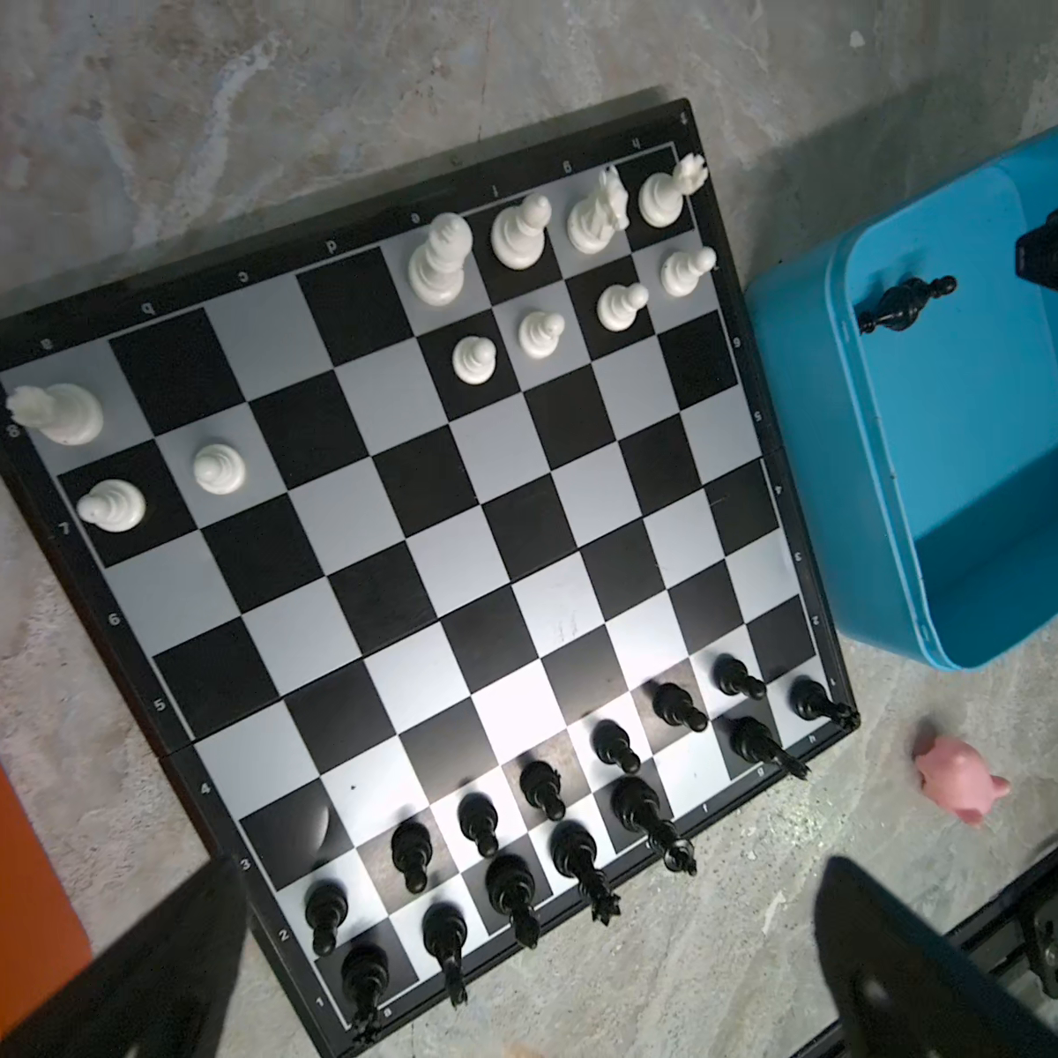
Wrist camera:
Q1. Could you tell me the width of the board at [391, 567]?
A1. about 277 millimeters

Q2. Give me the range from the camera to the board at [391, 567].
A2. about 226 millimeters

